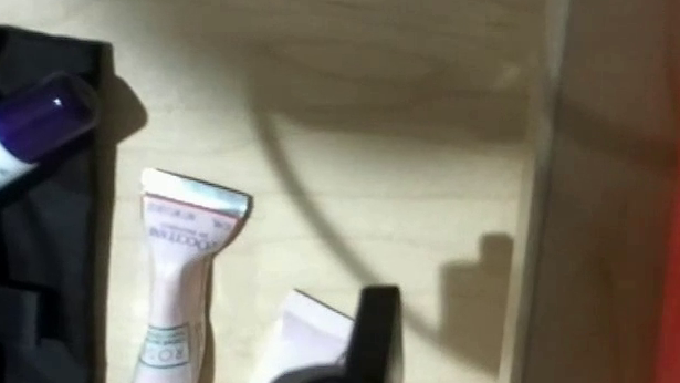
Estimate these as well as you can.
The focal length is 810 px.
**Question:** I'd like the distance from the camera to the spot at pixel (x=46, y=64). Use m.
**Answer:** about 0.234 m

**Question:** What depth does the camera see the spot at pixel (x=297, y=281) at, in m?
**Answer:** about 0.250 m

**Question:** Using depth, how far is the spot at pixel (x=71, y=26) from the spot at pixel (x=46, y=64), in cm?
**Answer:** about 1.3 cm

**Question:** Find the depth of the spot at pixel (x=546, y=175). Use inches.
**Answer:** about 6.1 in

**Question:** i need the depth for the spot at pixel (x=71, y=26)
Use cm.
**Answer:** about 23.7 cm

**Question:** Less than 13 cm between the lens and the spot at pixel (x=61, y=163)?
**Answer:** no

